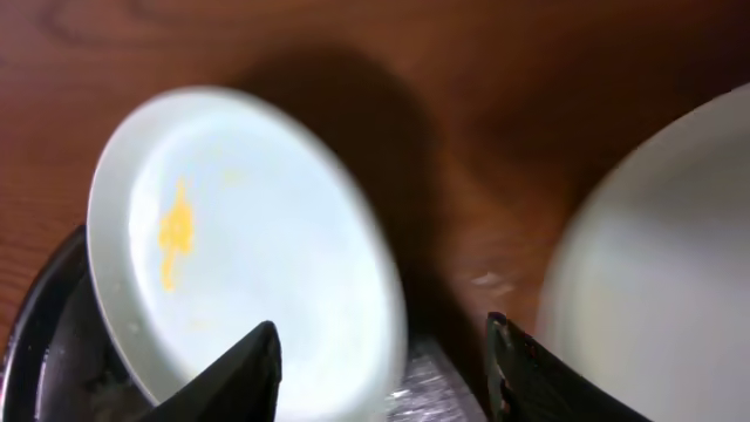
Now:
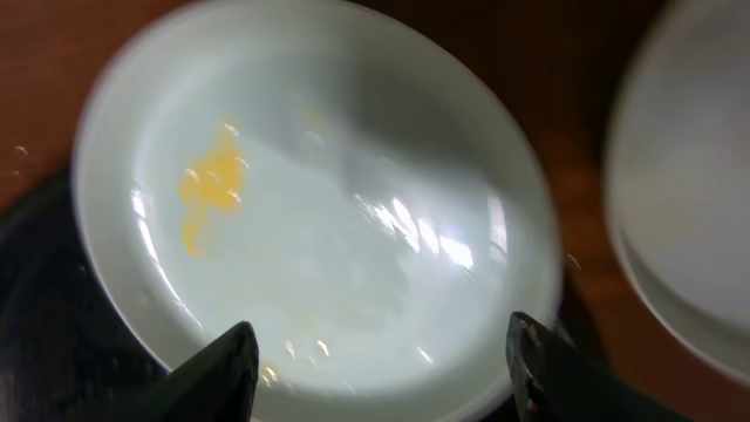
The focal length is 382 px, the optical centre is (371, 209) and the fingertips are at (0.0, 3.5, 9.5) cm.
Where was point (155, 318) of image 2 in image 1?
[143, 347]
